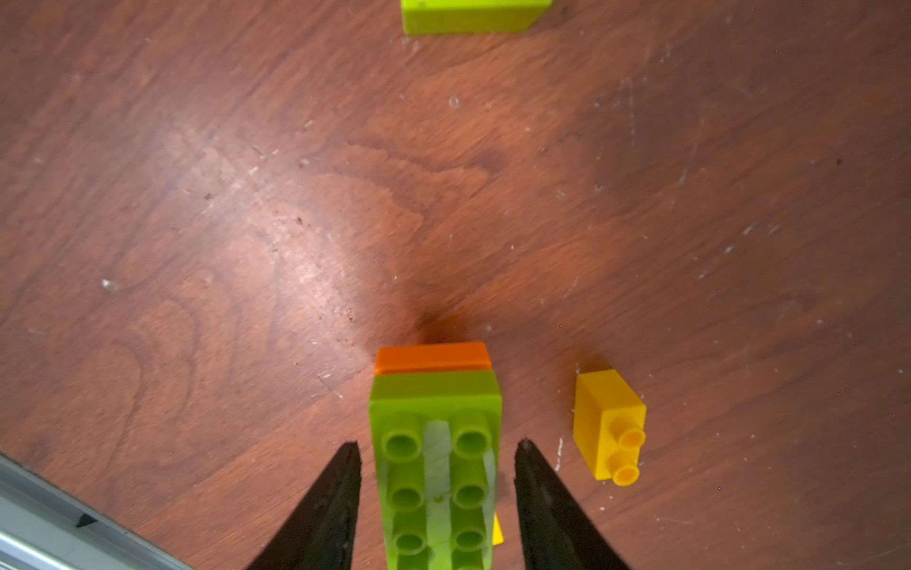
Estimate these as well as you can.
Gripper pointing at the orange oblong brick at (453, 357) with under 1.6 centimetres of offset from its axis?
No
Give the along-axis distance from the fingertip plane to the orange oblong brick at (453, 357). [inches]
0.3 inches along the approach axis.
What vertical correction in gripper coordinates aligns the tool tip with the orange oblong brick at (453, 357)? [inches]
For the arm to point straight at the orange oblong brick at (453, 357), its up/down shift in the gripper frame is 1.2 inches up.
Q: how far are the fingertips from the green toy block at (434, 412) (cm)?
About 2.8 centimetres from the green toy block at (434, 412).
